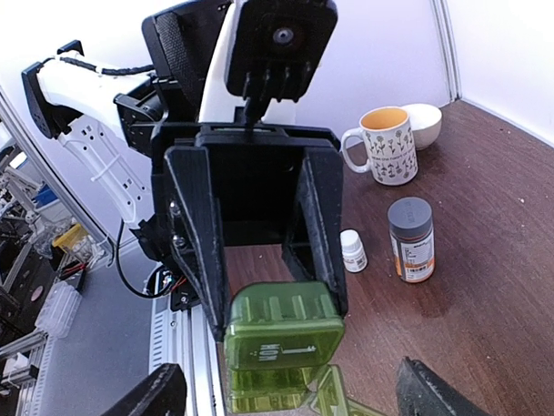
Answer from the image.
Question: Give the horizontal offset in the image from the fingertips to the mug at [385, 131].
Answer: 153 millimeters right.

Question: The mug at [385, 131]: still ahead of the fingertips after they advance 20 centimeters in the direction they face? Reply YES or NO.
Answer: YES.

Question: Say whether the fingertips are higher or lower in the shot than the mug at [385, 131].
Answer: Lower.

